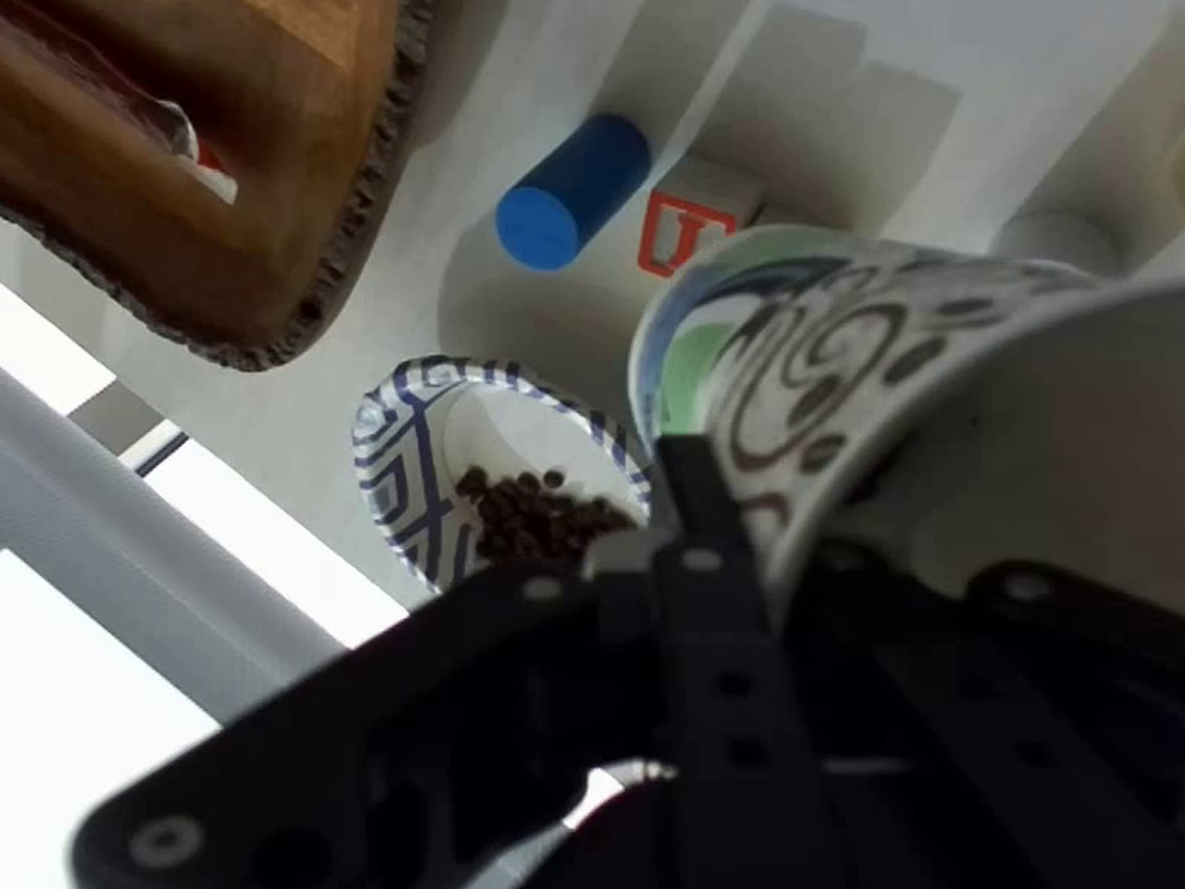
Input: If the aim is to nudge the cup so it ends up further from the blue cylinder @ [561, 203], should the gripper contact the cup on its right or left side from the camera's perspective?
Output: Left.
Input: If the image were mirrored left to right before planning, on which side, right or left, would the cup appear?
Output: Left.
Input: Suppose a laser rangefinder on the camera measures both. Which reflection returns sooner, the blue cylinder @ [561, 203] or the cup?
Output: The cup.
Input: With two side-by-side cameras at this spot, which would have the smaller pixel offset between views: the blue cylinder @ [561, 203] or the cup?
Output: The blue cylinder.
